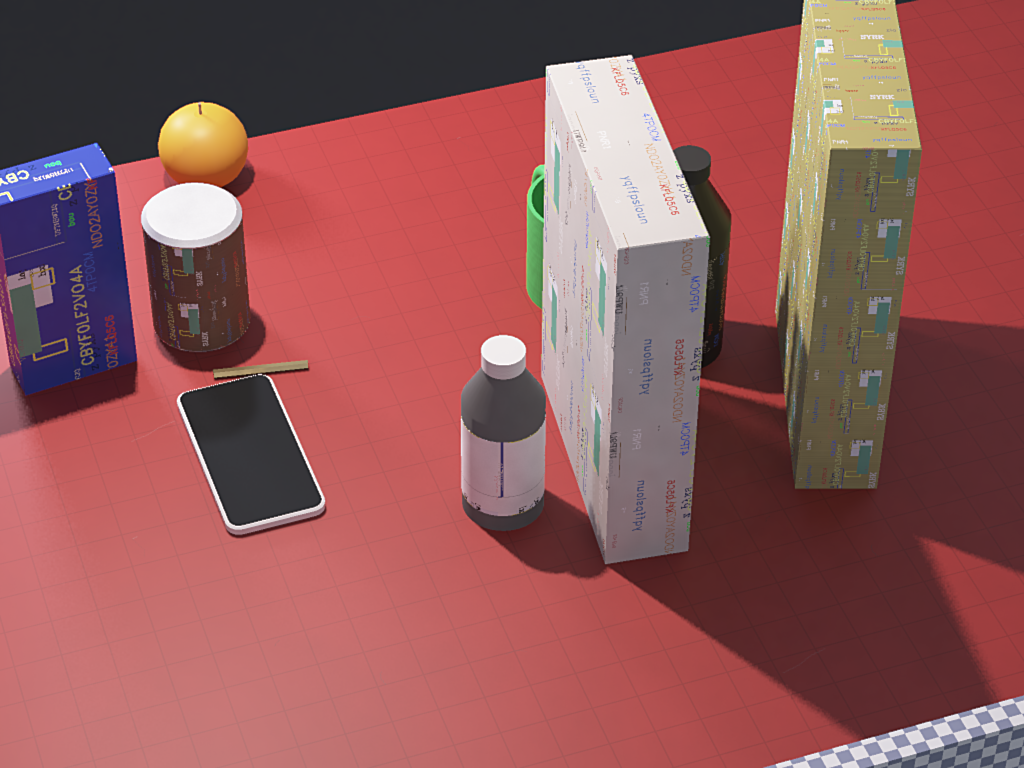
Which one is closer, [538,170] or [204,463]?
[204,463]

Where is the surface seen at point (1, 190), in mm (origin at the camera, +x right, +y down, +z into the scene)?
(-357, -135, 1926)

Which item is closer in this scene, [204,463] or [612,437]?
[612,437]

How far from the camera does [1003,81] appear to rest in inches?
91.66

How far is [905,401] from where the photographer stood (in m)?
2.037

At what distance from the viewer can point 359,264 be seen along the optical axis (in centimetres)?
214.9

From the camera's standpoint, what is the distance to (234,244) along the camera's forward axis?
2021 mm

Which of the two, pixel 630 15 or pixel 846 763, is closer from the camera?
pixel 846 763

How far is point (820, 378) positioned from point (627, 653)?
233mm

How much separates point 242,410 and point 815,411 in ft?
1.379

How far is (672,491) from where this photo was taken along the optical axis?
187.9cm

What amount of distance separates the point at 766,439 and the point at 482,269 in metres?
0.282

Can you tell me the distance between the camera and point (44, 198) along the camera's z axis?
6.330ft

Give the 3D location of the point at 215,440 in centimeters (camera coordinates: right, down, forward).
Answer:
(-21.5, 4.1, 199.2)

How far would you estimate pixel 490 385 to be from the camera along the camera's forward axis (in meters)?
1.865

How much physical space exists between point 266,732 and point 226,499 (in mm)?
211

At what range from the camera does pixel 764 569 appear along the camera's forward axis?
1.912 m
